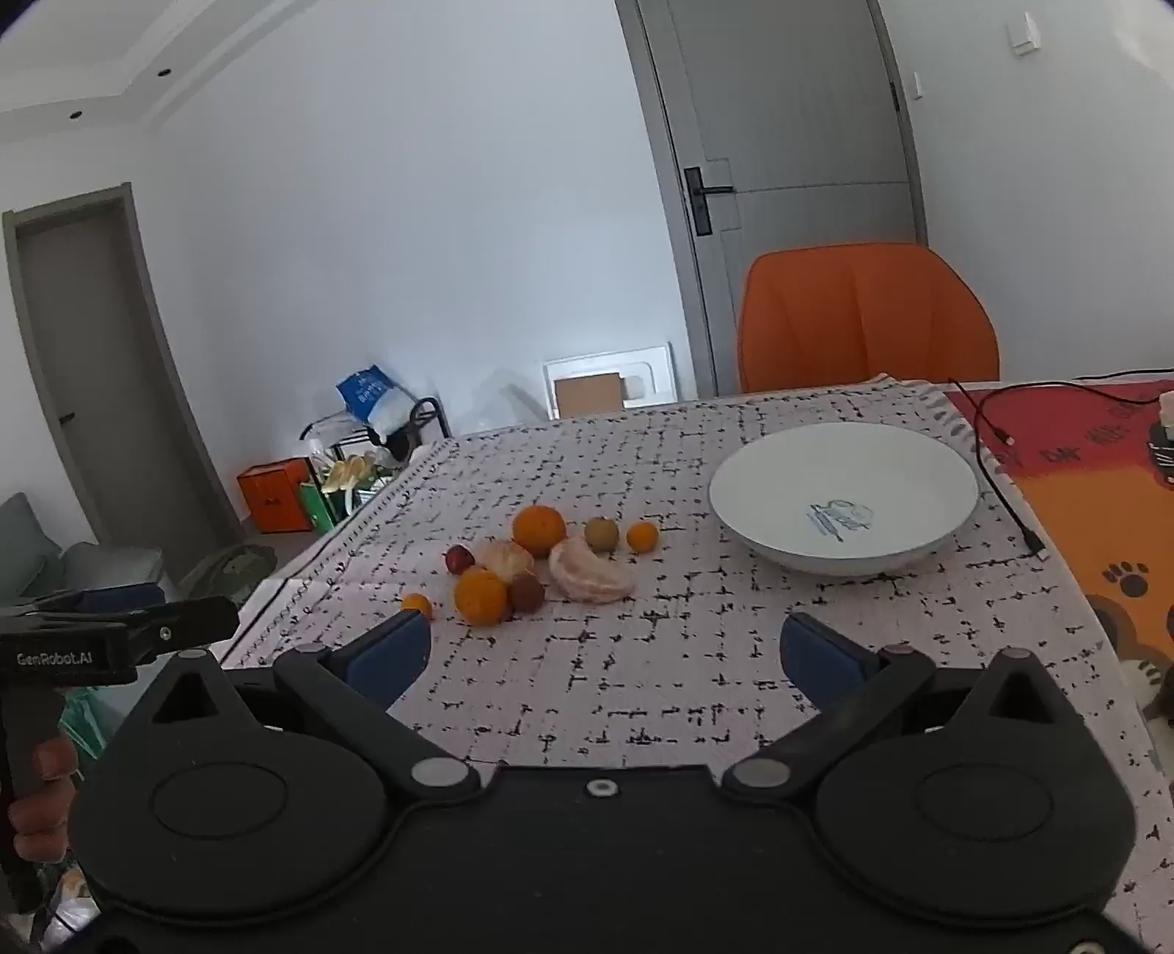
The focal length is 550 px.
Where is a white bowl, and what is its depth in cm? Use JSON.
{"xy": [821, 498], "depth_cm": 42.5}
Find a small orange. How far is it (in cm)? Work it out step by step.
Location: (540, 528)
Opposite edges: (520, 510), (555, 545)
Apparent span = sqrt((555 - 520)^2 + (545 - 510)^2) = 49 px
Actual span ≈ 4.0 cm
Depth = focal length * actual span / apparent span = 550 * 4.0 / 49 = 44.9 cm
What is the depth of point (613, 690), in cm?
30.0
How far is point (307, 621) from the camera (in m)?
0.419
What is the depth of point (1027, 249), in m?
0.905
